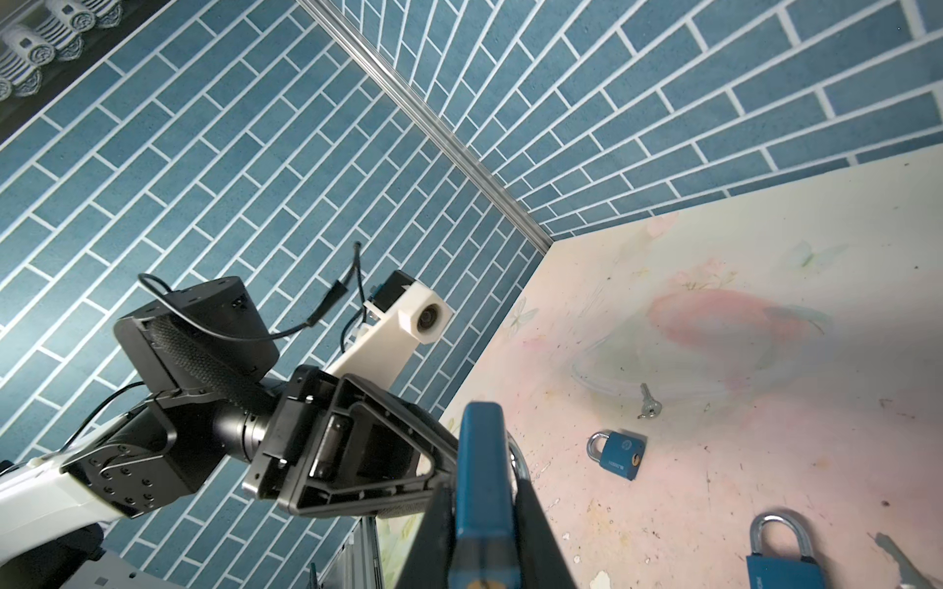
### From the viewpoint of someone looking back toward the camera, is the blue padlock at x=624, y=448 on their left or right?
Left.

### A crop window starts centred on the image; to move it farther from the blue padlock, should it slide left or right?
Left.

### Pushing it toward the image centre, which direction does the silver key at x=650, y=406 go: left or right?
Left.

